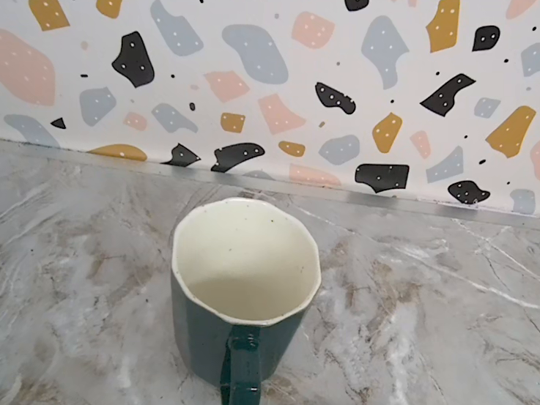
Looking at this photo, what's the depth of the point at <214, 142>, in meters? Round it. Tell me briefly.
It's 0.49 m away.
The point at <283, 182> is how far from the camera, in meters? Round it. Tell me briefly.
It's roughly 0.51 m from the lens.
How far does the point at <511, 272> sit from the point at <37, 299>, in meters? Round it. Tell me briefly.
They're about 0.41 m apart.
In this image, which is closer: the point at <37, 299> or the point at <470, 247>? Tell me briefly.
The point at <37, 299> is nearer.
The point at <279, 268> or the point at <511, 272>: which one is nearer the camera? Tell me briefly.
The point at <279, 268>, I think.
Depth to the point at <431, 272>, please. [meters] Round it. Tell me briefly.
It's 0.44 m away.
